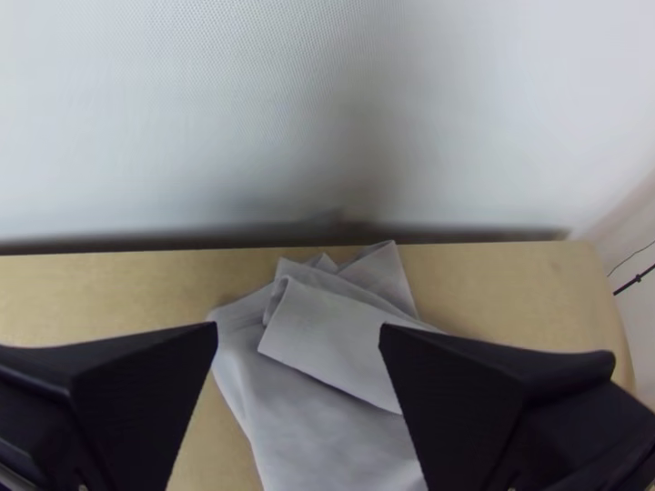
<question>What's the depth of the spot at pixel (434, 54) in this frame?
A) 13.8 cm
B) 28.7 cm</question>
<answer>A) 13.8 cm</answer>
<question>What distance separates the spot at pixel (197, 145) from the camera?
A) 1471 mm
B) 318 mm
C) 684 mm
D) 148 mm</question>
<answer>D) 148 mm</answer>
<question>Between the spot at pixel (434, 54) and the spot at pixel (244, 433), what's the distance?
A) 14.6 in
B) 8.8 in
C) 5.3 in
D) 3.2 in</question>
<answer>B) 8.8 in</answer>
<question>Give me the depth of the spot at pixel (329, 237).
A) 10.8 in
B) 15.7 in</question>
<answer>A) 10.8 in</answer>
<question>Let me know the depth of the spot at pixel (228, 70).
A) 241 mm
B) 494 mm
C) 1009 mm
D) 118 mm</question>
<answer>D) 118 mm</answer>
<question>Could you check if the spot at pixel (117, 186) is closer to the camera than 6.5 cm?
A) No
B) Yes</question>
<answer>A) No</answer>
